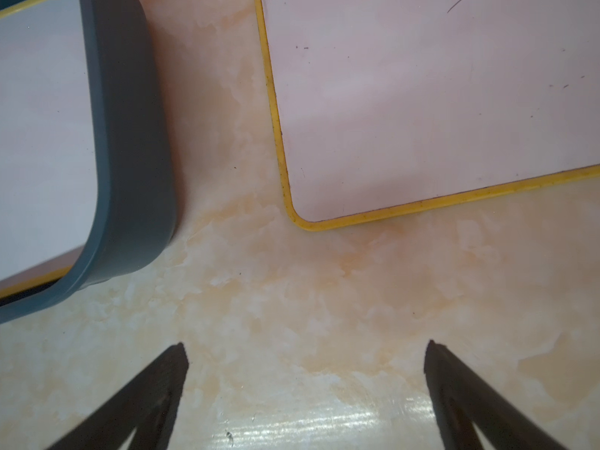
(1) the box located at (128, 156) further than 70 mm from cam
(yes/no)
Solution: Yes.
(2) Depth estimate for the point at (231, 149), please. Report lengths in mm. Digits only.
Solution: 190
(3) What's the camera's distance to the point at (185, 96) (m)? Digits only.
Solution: 0.202
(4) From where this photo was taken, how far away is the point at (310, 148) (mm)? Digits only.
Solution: 176
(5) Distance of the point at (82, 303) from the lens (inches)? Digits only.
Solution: 8.2
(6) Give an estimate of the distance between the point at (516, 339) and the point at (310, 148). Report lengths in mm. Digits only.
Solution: 165
